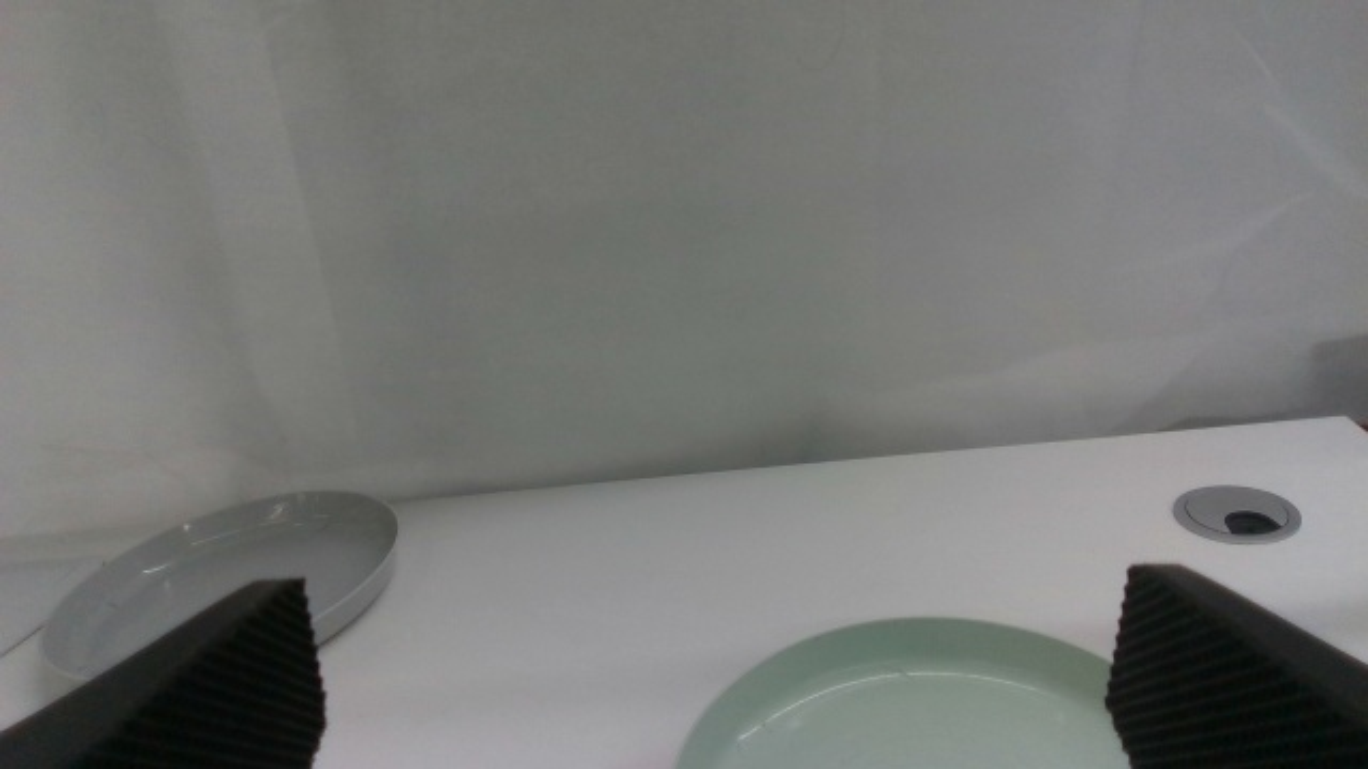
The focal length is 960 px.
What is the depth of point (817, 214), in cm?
58.2
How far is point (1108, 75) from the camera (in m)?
0.556
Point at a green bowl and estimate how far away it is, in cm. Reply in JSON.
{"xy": [920, 695], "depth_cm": 39.6}
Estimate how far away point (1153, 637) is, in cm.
11.0
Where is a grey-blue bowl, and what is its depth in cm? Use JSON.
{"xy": [214, 575], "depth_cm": 59.0}
